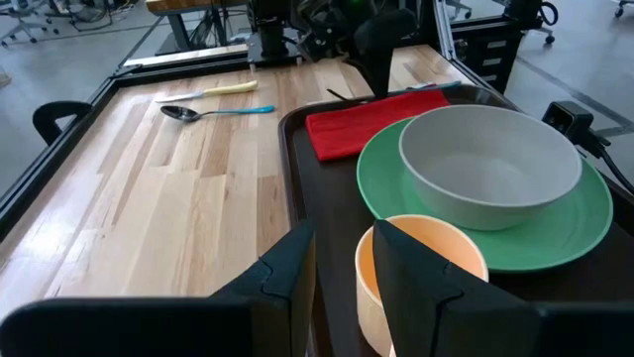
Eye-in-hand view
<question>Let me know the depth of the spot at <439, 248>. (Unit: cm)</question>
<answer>25.1cm.</answer>
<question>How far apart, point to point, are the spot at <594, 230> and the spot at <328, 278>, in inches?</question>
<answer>9.9in.</answer>
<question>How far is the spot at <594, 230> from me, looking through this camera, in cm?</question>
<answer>29.4cm.</answer>
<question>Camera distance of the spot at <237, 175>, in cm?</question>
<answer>45.9cm.</answer>
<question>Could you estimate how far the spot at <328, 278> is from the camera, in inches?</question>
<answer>12.5in.</answer>
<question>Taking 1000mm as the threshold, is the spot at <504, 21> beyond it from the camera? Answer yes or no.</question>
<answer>No.</answer>
